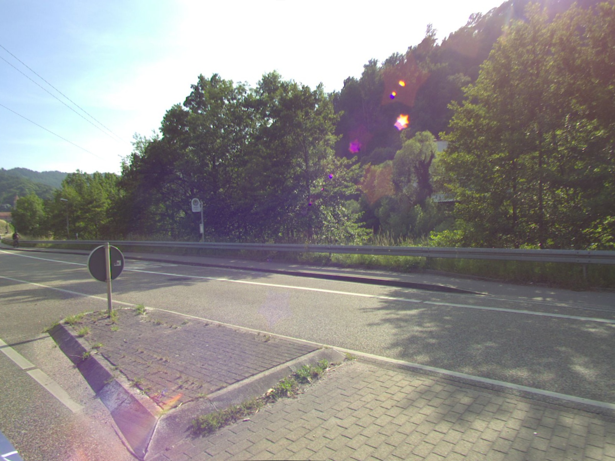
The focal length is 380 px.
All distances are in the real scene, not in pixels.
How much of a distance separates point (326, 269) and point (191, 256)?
1032 cm

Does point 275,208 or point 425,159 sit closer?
point 275,208

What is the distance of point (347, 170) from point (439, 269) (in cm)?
1028

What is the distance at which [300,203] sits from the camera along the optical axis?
18.1 m

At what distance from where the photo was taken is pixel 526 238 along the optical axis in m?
13.1

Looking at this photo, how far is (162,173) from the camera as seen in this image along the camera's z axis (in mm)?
29980

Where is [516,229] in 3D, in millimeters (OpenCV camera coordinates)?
(6613, -40, 12661)

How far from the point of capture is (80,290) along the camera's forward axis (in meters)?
10.1

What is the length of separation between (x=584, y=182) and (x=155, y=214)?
114ft

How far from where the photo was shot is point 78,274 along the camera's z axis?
47.6 feet

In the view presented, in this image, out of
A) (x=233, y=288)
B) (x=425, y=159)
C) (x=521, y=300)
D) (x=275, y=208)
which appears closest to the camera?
(x=521, y=300)

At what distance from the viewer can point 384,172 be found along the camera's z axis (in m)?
52.7

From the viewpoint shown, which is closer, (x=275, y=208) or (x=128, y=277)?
(x=128, y=277)

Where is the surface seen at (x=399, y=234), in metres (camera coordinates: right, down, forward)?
(9.94, 0.46, 42.47)

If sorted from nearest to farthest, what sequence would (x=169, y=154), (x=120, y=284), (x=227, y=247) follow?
(x=120, y=284) < (x=227, y=247) < (x=169, y=154)

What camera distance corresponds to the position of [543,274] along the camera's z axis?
33.6 ft

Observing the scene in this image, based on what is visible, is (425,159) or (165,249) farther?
(425,159)

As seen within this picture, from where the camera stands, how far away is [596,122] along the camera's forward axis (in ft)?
38.5

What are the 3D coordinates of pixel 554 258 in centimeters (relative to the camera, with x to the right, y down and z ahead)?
(621, 69, 1011)

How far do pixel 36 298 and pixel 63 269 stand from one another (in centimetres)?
979

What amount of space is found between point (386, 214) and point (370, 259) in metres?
39.2

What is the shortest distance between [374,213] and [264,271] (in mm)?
45724

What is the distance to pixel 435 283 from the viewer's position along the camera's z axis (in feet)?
34.6
